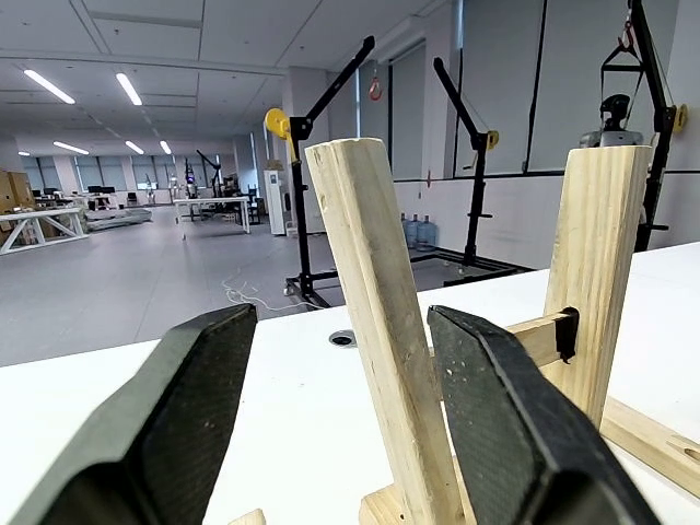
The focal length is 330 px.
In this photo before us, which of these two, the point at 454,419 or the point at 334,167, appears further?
the point at 334,167

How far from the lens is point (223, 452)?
77mm

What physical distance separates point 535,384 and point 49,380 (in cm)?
54.8

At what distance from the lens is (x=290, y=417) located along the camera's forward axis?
1.110 feet

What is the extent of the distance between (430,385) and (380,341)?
0.03m

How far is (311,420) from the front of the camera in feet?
1.09

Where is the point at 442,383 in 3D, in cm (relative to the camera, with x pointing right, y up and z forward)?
(2.6, -2.7, 9.3)

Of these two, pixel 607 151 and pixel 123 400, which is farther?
pixel 607 151

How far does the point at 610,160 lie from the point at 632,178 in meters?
0.01

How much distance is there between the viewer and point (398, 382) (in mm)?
139

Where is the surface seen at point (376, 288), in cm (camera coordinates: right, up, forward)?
(1.0, -0.1, 12.9)

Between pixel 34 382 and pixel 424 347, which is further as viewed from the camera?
pixel 34 382

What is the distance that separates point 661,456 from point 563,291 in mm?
178

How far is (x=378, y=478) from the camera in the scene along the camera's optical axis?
266mm

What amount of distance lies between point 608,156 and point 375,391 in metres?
0.18

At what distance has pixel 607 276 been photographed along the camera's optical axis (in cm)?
18.7

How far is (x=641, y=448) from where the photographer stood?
0.881ft

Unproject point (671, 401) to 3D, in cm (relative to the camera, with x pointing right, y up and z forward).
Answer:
(33.4, -12.0, 34.2)

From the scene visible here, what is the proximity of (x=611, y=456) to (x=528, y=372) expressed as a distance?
1.8cm

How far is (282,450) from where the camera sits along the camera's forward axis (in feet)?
0.97

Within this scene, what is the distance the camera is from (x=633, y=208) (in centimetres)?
18.7

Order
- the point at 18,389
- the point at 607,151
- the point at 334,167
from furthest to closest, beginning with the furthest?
the point at 18,389, the point at 607,151, the point at 334,167

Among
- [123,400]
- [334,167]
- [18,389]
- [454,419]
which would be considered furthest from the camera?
[18,389]
